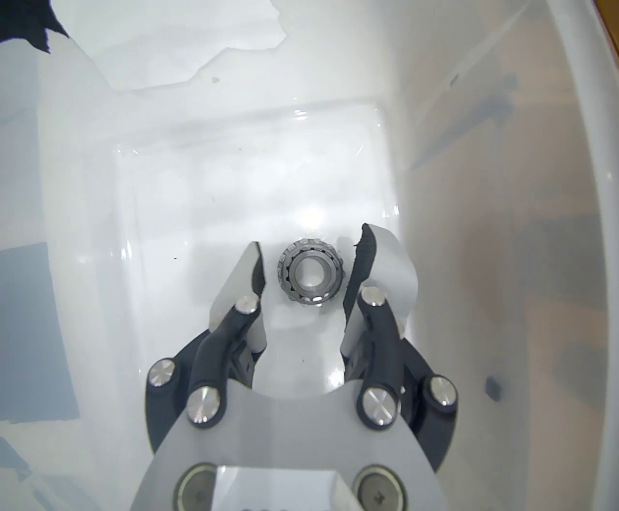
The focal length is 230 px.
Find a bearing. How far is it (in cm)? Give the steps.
Position in the image: (312, 280)
Opposite edges: (300, 303), (320, 240)
Size in pixels = sqrt((320 - 300)^2 + (303 - 240)^2) = 66 px
Real size: about 3.5 cm
Depth = focal length * real size / size in pixels = 230 * 3.5 / 66 = 12.2 cm
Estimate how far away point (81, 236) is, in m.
0.135
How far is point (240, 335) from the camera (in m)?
0.077
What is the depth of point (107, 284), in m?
0.135
